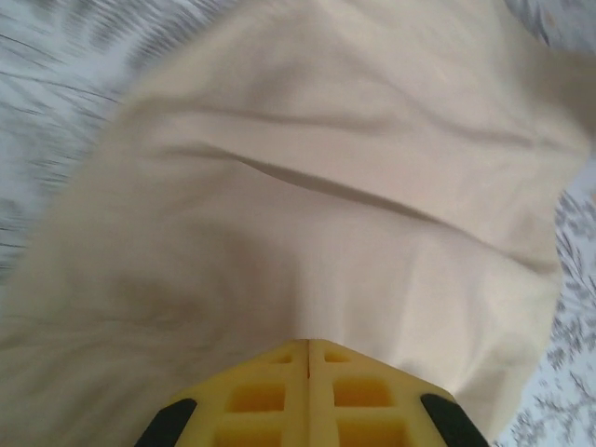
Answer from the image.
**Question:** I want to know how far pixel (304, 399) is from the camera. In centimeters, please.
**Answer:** Approx. 6.4 centimeters.

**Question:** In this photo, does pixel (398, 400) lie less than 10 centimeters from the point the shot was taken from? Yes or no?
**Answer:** Yes.

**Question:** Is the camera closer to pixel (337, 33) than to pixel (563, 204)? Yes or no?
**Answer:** Yes.

